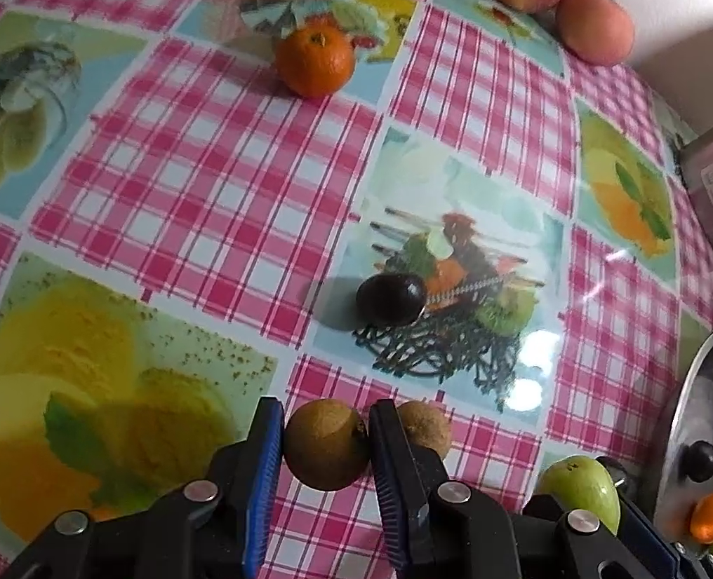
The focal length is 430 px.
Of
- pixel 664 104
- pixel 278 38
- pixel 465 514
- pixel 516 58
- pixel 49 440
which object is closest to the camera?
pixel 465 514

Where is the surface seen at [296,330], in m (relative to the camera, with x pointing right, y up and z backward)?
(-0.023, -0.016, -0.163)

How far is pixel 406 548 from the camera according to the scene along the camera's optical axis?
0.07 m

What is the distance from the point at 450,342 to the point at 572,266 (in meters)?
0.10

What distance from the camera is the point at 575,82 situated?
0.916ft

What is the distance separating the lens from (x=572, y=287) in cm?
21.6

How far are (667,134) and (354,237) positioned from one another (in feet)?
1.21

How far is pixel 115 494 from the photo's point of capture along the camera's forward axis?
0.408 ft

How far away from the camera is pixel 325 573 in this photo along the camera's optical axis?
140 millimetres

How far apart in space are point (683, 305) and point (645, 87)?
242 mm

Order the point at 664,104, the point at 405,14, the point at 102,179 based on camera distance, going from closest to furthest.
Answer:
the point at 102,179 → the point at 405,14 → the point at 664,104

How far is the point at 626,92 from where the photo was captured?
31.5 centimetres

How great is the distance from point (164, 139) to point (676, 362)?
1.101 feet

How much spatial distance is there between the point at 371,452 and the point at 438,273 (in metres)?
0.10

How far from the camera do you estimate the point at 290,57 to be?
17.1 centimetres

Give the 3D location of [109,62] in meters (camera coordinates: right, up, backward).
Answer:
(-0.120, 0.115, -0.167)

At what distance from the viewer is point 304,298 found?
168mm

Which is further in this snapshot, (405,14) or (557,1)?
(557,1)

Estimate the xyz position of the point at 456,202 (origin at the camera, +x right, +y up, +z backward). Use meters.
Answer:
(0.049, 0.042, -0.204)

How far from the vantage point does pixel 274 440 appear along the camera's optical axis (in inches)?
3.88

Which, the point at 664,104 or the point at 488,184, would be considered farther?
the point at 664,104

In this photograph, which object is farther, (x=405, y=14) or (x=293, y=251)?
(x=405, y=14)

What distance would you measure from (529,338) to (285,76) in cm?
16.8
